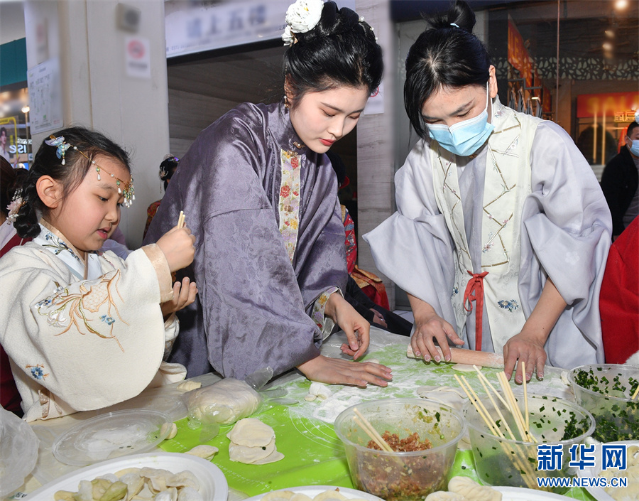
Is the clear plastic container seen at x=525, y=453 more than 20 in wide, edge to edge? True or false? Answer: false
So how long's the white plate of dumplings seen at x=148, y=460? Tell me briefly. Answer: close to 11.2 in
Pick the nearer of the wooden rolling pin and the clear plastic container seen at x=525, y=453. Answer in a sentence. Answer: That's the clear plastic container.
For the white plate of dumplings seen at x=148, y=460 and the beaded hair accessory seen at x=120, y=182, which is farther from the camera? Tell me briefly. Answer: The beaded hair accessory, by depth.
